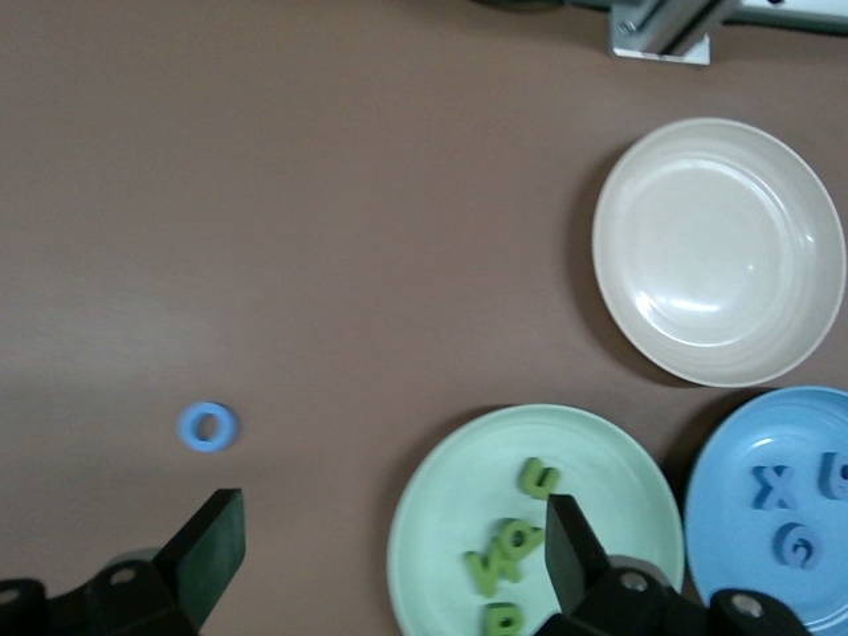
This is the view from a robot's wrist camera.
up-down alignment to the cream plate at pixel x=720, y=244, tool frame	4.0 inches up.
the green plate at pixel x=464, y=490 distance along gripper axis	7.2 inches.
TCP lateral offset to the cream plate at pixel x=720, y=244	9.2 inches to the right.
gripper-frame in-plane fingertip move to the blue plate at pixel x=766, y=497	10.2 inches to the right, 3.3 inches down.
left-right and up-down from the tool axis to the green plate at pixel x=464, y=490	1.4 inches to the right, 2.7 inches down.
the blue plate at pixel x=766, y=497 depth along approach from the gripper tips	8.0 inches.
